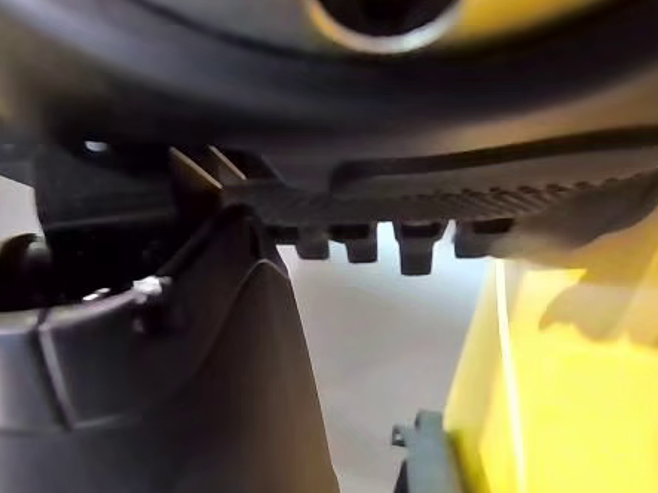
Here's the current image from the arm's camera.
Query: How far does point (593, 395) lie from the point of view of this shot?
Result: It's roughly 13.5 cm from the lens.
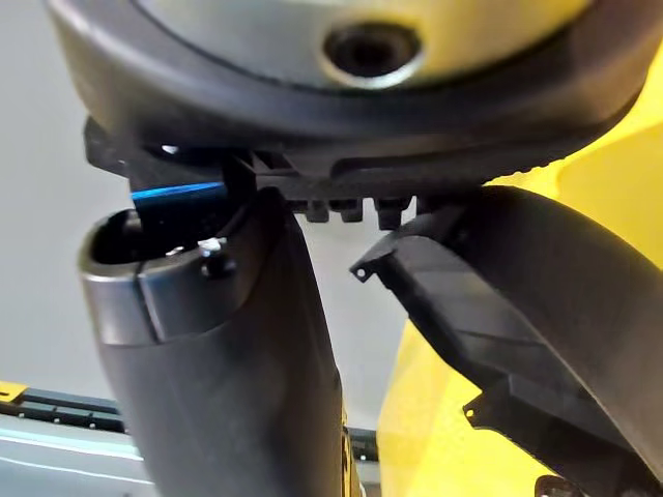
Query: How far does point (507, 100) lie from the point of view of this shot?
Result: It's roughly 4.6 cm from the lens.
